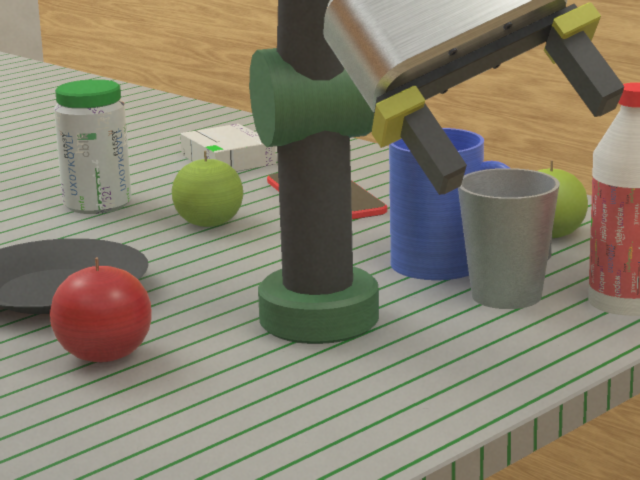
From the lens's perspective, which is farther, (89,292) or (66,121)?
(66,121)

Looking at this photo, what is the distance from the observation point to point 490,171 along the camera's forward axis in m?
1.261

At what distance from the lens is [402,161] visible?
1.277 metres

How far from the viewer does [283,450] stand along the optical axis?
39.67 inches

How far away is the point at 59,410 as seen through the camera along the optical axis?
3.530 feet

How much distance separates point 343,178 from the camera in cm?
115.9

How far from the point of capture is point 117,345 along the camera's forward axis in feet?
3.694

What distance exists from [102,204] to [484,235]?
0.452 metres

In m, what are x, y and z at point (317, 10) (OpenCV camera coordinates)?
(-0.002, -0.168, 1.087)

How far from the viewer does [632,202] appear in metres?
1.179

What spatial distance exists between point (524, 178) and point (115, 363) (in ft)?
1.240

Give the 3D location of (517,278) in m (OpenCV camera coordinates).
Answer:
(0.162, 0.032, 1.219)

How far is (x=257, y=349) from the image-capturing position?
116.9 centimetres

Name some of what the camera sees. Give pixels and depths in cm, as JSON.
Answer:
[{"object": "jar", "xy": [92, 146], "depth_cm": 147.1}, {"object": "plate", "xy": [53, 264], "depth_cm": 134.5}]

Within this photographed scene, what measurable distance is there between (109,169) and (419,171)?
36.5 centimetres

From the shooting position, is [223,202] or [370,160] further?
[370,160]

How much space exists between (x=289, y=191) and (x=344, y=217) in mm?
49

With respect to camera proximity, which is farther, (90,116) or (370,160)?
(370,160)
